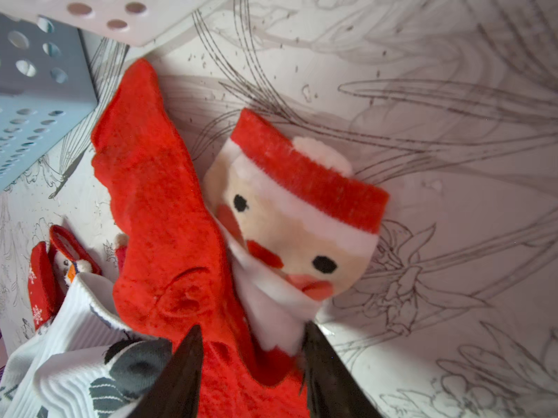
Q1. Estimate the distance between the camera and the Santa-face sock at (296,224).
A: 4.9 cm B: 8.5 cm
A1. B

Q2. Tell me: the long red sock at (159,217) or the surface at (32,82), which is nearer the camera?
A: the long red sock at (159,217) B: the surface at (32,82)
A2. A

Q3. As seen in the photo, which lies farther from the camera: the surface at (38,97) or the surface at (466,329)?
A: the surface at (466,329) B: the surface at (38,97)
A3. B

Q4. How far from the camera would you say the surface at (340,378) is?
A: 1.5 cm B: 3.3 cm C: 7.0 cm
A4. C

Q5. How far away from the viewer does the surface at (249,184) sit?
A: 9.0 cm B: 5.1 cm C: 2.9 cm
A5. A

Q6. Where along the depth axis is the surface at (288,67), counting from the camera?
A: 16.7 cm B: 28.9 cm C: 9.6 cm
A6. C

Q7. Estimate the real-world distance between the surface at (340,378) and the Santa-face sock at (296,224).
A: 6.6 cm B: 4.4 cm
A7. B

